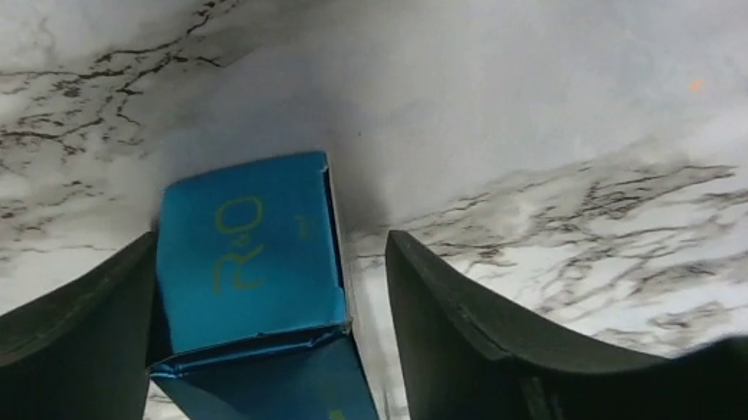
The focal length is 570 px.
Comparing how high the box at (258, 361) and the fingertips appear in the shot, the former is lower.
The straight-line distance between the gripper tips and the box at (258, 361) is 4 centimetres.
